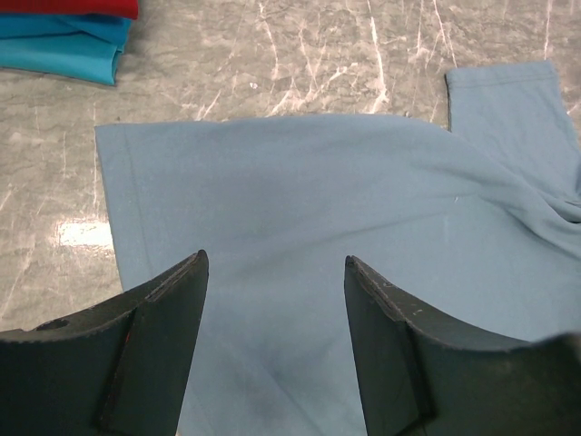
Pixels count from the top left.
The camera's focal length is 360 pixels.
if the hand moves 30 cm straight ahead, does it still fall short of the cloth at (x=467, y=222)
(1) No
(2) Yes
1
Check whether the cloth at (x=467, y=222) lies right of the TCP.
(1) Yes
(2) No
1
